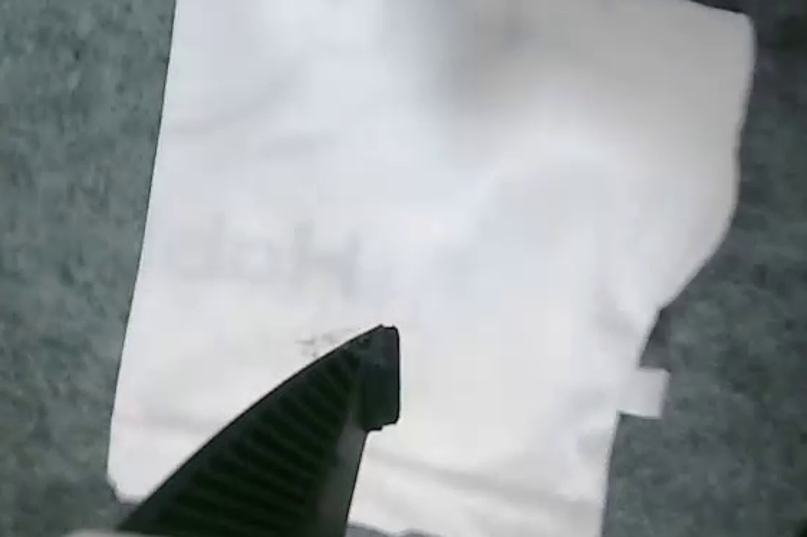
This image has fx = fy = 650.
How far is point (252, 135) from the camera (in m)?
0.19
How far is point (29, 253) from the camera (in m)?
0.20
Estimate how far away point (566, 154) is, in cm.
18.0
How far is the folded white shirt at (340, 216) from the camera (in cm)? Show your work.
Physical size ≈ 16.0 cm
Endpoints: (152, 181), (685, 282)
Size in the image = sqrt((685 - 152)^2 + (282 - 181)^2) = 542 px
Depth = focal length * physical size / size in the image = 650 * 16.0 / 542 = 19.2 cm
